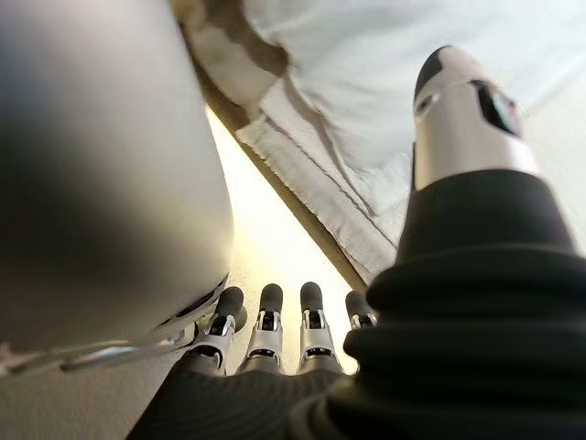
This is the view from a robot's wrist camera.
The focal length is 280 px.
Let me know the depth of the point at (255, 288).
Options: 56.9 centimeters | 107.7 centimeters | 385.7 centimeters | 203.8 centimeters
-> 56.9 centimeters
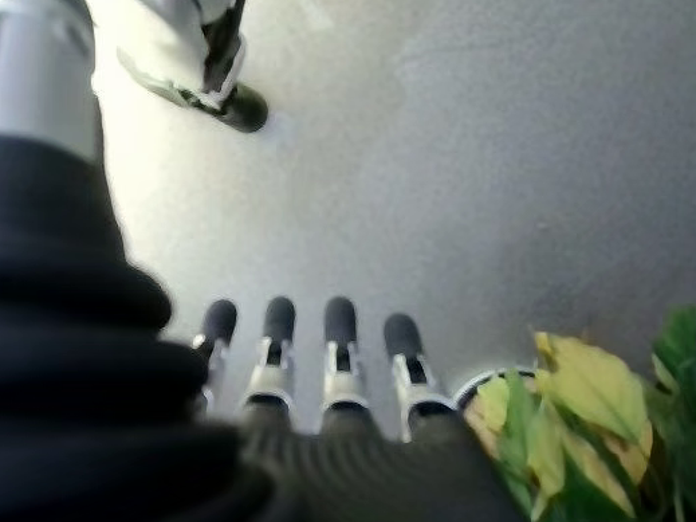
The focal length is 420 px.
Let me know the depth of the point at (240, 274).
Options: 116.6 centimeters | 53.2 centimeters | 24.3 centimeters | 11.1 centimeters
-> 53.2 centimeters
